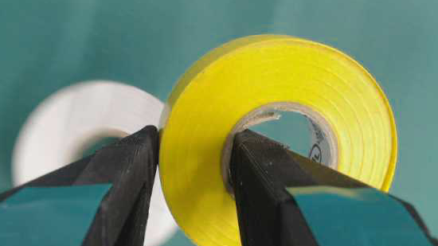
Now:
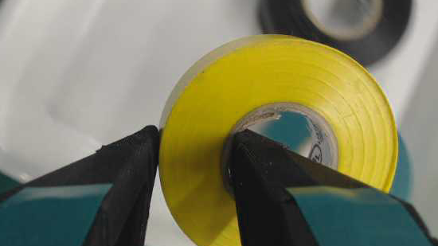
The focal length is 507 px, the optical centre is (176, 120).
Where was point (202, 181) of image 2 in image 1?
moved
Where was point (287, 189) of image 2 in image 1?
on the gripper
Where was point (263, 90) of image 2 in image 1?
moved
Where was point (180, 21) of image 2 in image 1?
out of view
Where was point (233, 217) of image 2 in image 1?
moved
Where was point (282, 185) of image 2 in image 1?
on the gripper
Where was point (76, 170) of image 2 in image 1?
on the gripper
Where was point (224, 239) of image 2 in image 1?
moved
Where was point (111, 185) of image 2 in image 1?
on the gripper
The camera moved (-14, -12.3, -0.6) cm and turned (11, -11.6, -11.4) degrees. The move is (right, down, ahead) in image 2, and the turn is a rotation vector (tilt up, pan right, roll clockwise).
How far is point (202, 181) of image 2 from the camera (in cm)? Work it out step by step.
In image 1: it moved, so can't triangulate
Depth: about 14.1 cm
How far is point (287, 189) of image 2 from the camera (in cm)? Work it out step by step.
In image 1: it moves with the camera, so can't triangulate
Depth: about 8.7 cm
